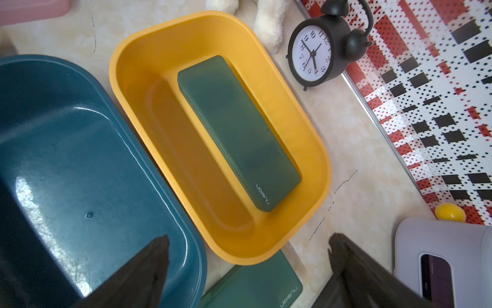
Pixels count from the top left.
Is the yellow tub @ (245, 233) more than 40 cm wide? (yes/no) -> No.
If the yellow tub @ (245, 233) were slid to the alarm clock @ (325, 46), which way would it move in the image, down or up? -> up
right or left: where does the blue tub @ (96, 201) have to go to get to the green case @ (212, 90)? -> right
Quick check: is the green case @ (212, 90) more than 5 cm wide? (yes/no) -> Yes.
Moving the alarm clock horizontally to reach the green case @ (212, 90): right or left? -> left
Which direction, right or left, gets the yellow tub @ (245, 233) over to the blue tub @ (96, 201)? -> left
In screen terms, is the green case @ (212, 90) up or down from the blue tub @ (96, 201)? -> up
